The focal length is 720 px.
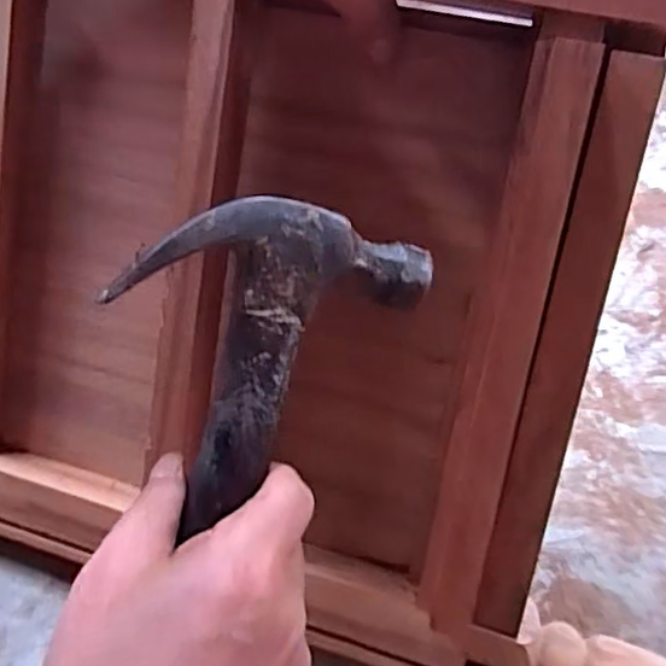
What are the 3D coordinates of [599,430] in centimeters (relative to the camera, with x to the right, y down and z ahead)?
(21.0, 7.4, 57.2)

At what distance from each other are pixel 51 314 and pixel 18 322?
0.080ft

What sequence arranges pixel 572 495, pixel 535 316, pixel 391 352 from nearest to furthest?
pixel 535 316, pixel 391 352, pixel 572 495

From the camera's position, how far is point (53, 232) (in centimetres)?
45.9

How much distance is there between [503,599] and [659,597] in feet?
0.505

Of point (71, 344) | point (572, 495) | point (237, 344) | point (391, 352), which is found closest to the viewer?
point (237, 344)

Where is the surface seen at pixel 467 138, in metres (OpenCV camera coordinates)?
(0.073, -0.106, 0.377)

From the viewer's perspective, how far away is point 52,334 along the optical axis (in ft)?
1.572

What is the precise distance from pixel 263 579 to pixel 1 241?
12.52 inches

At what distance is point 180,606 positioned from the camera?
0.795 ft

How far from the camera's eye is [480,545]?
38.9 centimetres

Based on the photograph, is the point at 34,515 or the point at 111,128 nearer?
the point at 111,128

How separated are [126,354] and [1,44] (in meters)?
0.204

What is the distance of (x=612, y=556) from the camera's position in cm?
51.3

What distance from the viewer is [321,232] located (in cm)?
30.2

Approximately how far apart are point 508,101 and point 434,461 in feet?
0.688

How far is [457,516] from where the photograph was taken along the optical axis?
38.9cm

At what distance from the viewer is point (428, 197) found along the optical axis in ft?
1.285

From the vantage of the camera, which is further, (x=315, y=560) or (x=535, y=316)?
(x=315, y=560)

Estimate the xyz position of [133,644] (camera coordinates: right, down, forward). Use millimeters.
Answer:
(-62, 95, 237)

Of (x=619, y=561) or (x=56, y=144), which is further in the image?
(x=619, y=561)

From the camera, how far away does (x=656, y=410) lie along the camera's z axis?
1.910 ft

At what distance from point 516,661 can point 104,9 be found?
0.435 meters
